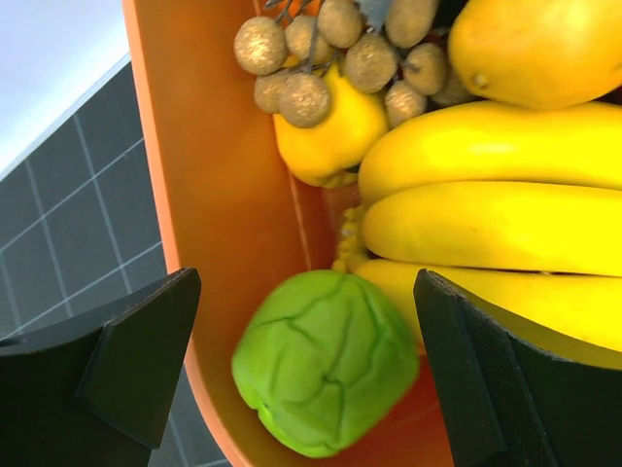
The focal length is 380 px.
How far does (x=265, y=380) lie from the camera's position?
13.0 cm

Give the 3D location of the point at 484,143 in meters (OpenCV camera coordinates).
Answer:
(0.071, -0.037, 0.155)

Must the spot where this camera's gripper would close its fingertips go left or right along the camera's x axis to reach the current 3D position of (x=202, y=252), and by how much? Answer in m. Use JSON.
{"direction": "left", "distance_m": 0.044}

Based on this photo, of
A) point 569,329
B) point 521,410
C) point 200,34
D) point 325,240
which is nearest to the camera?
point 521,410

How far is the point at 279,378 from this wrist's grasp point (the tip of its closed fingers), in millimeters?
38

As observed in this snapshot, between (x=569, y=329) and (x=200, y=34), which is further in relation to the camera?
(x=200, y=34)

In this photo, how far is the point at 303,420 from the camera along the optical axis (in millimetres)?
127

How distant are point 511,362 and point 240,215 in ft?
0.449

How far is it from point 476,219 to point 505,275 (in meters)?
0.024

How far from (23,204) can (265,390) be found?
0.501m

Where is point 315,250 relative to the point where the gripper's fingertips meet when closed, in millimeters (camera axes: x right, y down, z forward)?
(5, -7, 87)

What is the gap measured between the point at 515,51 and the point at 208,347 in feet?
0.529

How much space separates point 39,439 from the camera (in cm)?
6.6

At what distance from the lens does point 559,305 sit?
13.4 cm

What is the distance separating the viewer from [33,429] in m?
0.064

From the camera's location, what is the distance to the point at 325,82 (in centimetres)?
19.2

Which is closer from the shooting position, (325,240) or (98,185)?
(325,240)

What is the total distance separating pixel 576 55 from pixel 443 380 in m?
0.118

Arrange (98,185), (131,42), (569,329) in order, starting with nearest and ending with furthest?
1. (569,329)
2. (131,42)
3. (98,185)

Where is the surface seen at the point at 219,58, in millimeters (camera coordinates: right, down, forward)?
(-47, -89, 193)

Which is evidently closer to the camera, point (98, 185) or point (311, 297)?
point (311, 297)

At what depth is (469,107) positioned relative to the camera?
0.167 m

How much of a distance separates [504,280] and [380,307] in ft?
0.157

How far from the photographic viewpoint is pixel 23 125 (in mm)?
441

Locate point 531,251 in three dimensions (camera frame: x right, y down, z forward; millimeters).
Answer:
(80, 7, 137)

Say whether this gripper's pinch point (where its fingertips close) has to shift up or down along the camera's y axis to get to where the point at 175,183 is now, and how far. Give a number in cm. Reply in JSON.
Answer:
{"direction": "up", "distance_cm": 3.8}

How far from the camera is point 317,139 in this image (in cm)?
20.6
